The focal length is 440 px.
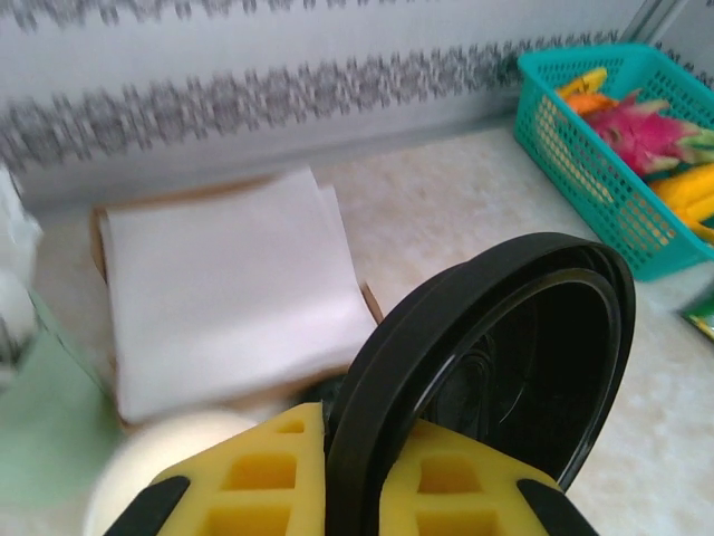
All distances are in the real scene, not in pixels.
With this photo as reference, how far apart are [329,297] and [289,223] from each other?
8.9 cm

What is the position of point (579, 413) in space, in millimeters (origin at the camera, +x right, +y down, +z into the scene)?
(64, 40, 122)

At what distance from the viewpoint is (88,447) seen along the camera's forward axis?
29.8 cm

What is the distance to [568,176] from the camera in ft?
1.840

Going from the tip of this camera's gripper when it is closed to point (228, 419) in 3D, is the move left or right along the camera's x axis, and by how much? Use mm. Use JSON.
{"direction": "left", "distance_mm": 60}

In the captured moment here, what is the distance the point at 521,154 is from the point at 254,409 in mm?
504

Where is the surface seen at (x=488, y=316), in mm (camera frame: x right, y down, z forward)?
(22, 7, 69)

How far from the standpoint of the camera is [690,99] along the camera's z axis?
60.5cm

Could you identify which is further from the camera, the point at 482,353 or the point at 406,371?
the point at 482,353

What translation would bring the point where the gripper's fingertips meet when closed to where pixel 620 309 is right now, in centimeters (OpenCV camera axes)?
(6.7, -2.5, 1.5)

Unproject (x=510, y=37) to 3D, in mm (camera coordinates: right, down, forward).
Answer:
(214, -312, 580)

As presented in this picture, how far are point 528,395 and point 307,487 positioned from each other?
0.287 ft

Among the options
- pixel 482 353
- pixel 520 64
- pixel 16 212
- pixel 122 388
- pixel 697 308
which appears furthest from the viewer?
pixel 520 64

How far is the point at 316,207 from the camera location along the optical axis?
1.409 feet

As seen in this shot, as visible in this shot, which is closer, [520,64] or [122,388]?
[122,388]

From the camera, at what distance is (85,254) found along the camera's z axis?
1.405 feet

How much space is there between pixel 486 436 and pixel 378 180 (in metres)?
0.453

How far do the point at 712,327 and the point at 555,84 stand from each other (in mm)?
373

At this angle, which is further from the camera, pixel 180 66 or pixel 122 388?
pixel 180 66

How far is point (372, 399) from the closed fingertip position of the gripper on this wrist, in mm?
32

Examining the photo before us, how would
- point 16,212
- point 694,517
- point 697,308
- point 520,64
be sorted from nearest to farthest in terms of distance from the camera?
point 16,212 → point 694,517 → point 697,308 → point 520,64

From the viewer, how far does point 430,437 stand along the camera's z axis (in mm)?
78

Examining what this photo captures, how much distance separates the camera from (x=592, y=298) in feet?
0.334

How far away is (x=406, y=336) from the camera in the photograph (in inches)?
2.64

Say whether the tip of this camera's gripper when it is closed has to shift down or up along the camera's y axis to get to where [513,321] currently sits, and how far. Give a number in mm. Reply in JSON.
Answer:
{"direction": "up", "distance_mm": 21}

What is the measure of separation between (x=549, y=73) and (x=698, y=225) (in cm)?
27.6

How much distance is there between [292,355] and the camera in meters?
0.353
